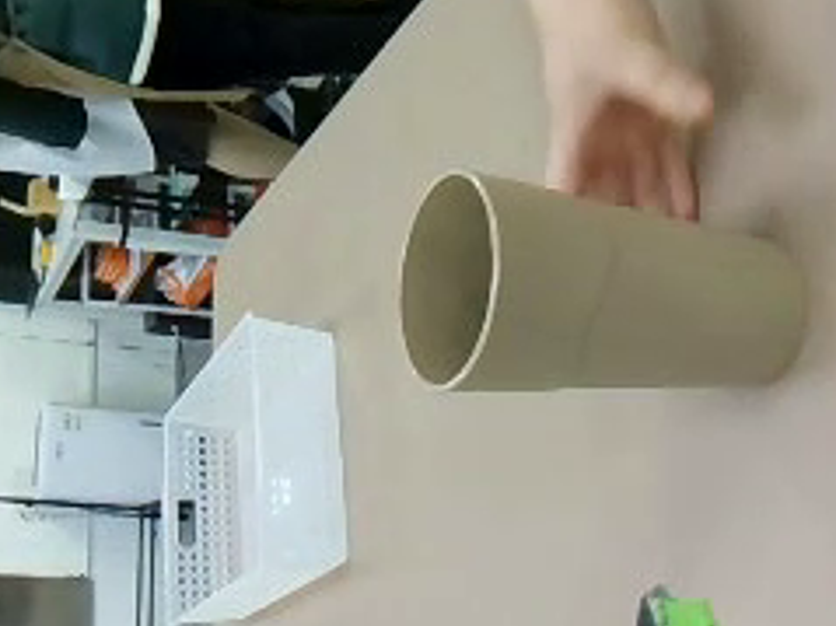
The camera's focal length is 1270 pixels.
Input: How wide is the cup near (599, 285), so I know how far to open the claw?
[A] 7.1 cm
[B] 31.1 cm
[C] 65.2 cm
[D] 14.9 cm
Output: [A]
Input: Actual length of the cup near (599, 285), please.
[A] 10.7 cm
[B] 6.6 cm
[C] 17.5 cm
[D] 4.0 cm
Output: [C]
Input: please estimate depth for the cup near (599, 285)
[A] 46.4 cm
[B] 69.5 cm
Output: [A]
